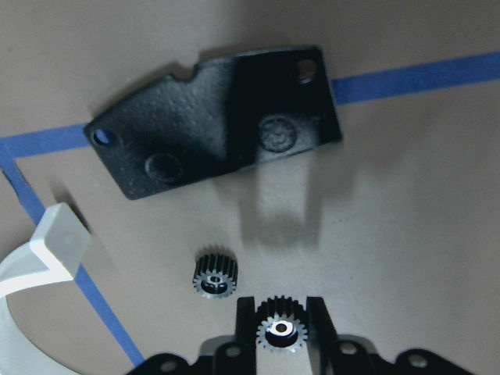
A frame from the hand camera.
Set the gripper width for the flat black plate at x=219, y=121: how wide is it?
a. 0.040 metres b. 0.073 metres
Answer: a
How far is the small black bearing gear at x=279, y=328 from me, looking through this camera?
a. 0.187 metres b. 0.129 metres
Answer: b
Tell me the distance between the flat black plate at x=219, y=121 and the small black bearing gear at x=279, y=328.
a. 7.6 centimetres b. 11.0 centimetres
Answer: a
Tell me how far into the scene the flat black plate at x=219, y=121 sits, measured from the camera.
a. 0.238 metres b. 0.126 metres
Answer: b
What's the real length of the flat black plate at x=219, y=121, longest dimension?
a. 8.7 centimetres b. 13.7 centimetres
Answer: a
